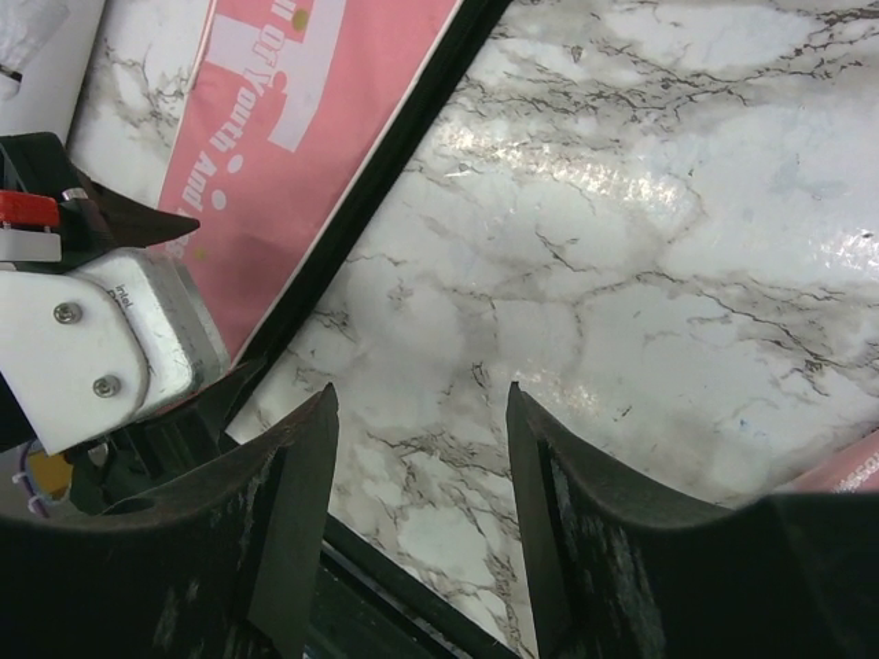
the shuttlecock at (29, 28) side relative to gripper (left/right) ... Left.
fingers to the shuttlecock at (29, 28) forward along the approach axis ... 31 centimeters.
